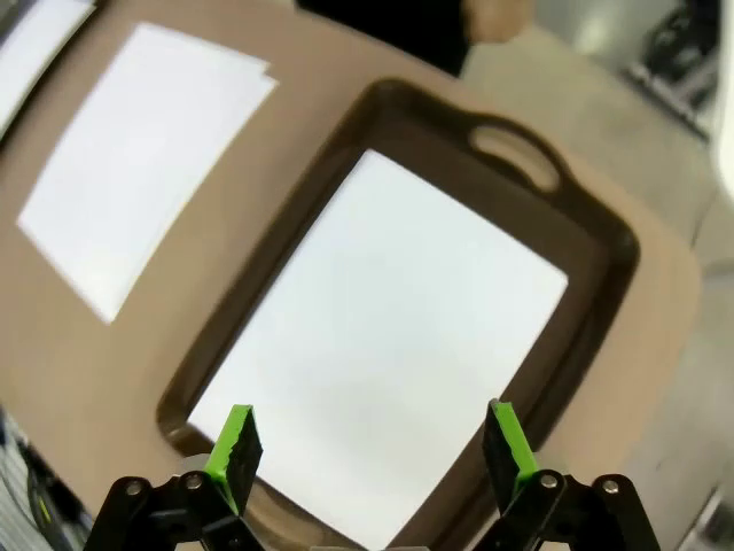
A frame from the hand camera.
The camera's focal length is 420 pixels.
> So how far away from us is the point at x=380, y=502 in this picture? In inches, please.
Estimated at 12.5 inches.
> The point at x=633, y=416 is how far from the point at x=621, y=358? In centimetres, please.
Best guess: 6.0 centimetres.
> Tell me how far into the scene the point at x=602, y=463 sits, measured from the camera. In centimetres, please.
The point at x=602, y=463 sits about 32.3 centimetres away.
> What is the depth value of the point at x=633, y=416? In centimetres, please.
32.8 centimetres or so.
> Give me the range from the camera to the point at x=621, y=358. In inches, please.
Around 13.2 inches.
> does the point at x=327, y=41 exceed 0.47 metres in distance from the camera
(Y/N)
N.
